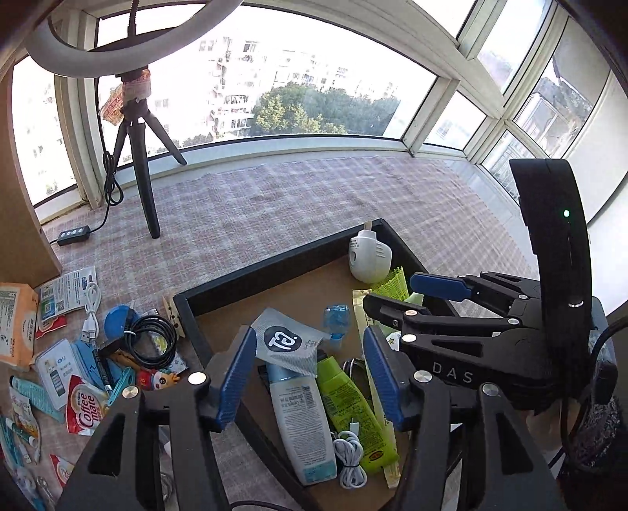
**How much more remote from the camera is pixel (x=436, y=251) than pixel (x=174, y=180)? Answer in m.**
I'd say 0.121 metres.

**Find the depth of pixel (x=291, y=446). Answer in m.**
The camera is 0.181 metres from pixel (x=291, y=446).

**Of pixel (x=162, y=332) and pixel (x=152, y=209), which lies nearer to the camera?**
Pixel (x=162, y=332) sits closer.

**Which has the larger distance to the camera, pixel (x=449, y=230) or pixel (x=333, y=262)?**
Pixel (x=449, y=230), by depth.

